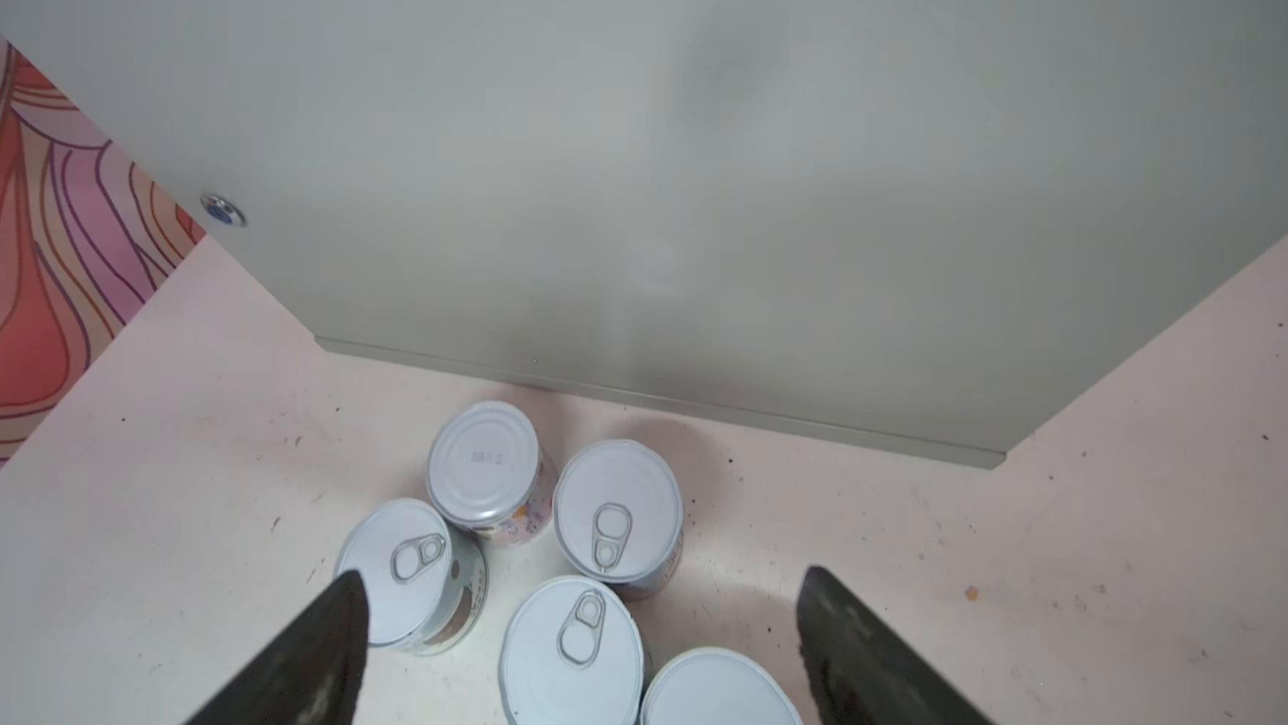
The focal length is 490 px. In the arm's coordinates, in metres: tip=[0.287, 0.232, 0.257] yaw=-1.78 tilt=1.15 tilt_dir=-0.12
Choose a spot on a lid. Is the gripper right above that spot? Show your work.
Lid: at (571, 651)
Going straight down, the gripper lands at: (646, 676)
Error right in the image ≈ -0.037 m
Error up in the image ≈ 0.011 m
Image right, in the arm's axes = (cos(yaw), sin(yaw)) = (cos(-1.78), sin(-1.78)) = (-0.208, -0.978)
Image up, in the arm's axes = (-sin(yaw), cos(yaw)) = (0.978, -0.208)
Move = error right × image right + error up × image up = -0.037 × (-0.208, -0.978) + 0.011 × (0.978, -0.208) = (0.018, 0.034) m
Target = tip + move = (0.287, 0.232) + (0.018, 0.034) = (0.305, 0.266) m
Distance to move = √(0.018² + 0.034²) = 0.038 m
Lined up (within 0.02 m)? 0.038 ≥ 0.02, so no
